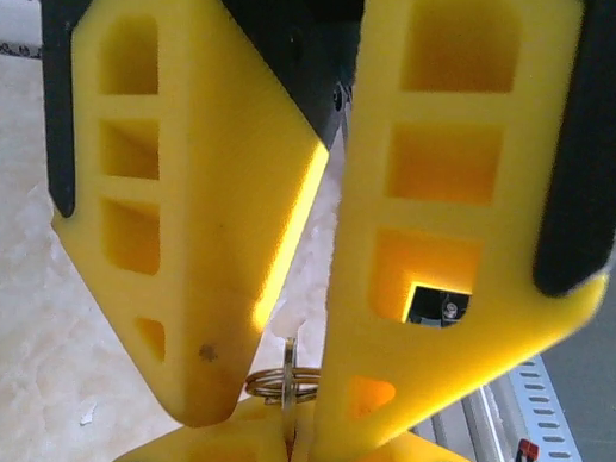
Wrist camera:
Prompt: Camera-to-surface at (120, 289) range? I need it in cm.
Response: 6.5 centimetres

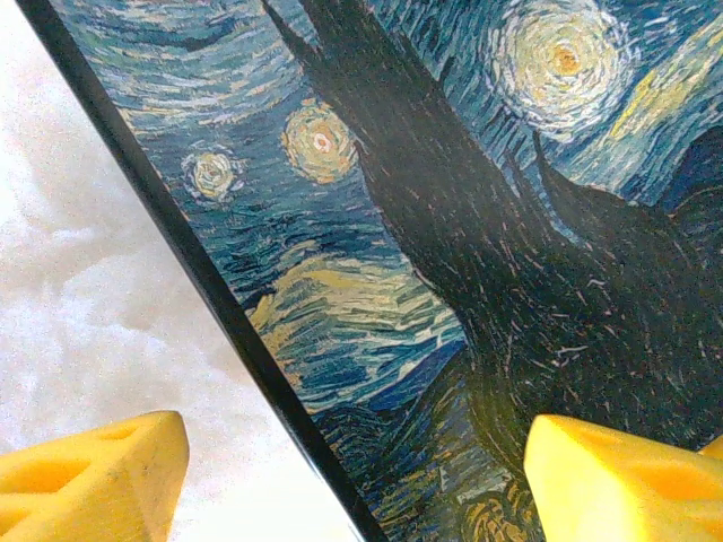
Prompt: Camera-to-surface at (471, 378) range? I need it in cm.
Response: 10.3 centimetres

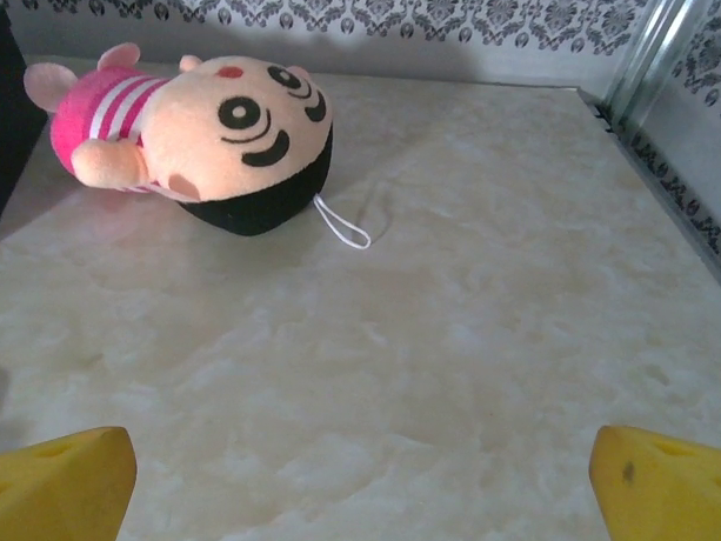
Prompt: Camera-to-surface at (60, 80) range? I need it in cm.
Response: 28.1 centimetres

